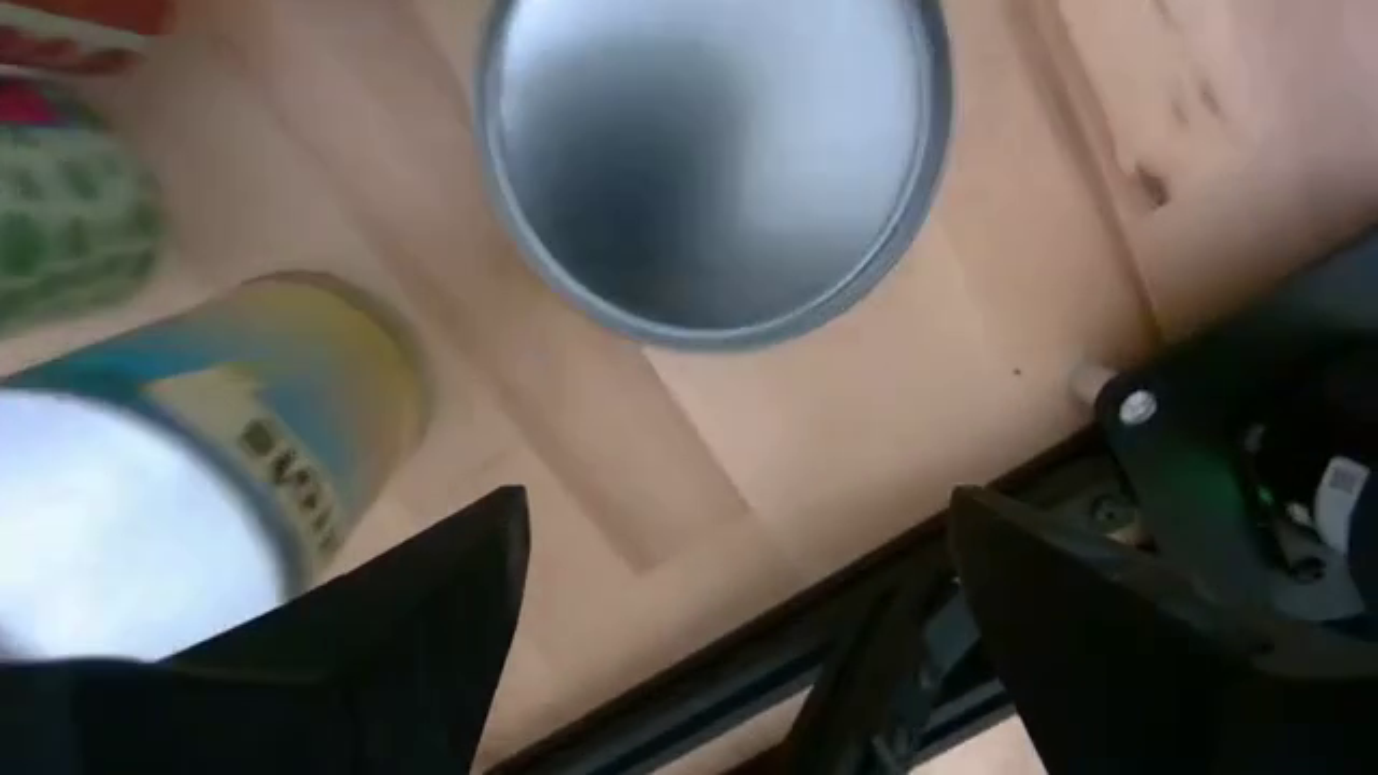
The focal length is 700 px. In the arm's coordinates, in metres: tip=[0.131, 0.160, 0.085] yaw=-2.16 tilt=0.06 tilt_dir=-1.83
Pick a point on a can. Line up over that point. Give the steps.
Can: pixel (207, 440)
Spot straight below the gripper: (701, 339)
Error right in the image ≈ -0.089 m
Error up in the image ≈ 0.008 m, after correcting for the viewing angle (in raw pixels, the point is below the landing spot)
Image right, in the arm's axes = (cos(yaw), sin(yaw)) = (cos(-2.16), sin(-2.16)) = (-0.556, -0.831)
Image up, in the arm's axes = (-sin(yaw), cos(yaw)) = (0.831, -0.556)
Move = error right · image right + error up · image up = -0.089 · (-0.556, -0.831) + 0.008 · (0.831, -0.556) = (0.056, 0.070) m
Target = tip + move = (0.131, 0.160) + (0.056, 0.070) = (0.187, 0.230) m
Distance to move = √(0.056² + 0.070²) = 0.090 m
Lined up already (within 0.02 m)? 0.090 ≥ 0.02, so no
